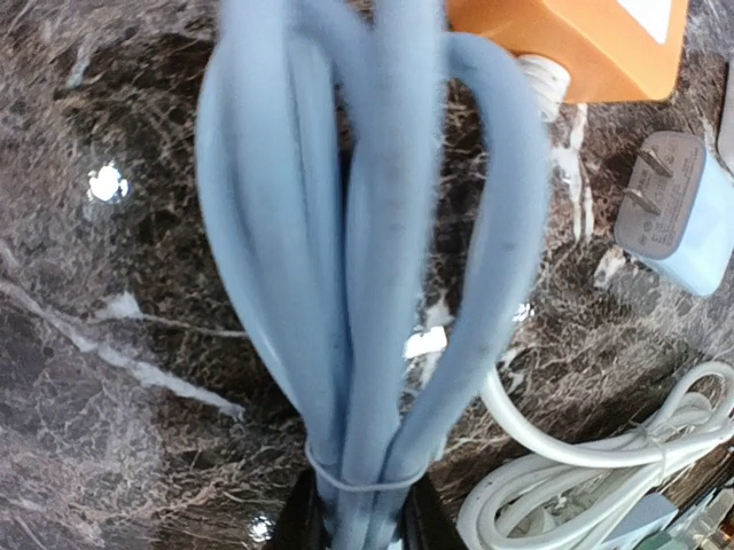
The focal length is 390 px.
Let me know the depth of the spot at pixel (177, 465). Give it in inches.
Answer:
3.9
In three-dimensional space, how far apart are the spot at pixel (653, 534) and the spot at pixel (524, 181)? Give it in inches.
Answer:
12.3
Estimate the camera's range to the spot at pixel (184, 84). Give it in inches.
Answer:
2.7
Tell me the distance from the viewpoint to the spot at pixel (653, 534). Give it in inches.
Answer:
7.3
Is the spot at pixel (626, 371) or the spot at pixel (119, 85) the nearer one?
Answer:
spot at pixel (119, 85)
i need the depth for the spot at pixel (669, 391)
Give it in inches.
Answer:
6.3
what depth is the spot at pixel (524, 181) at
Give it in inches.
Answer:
1.8
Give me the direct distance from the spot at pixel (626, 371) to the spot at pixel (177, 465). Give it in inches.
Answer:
6.8
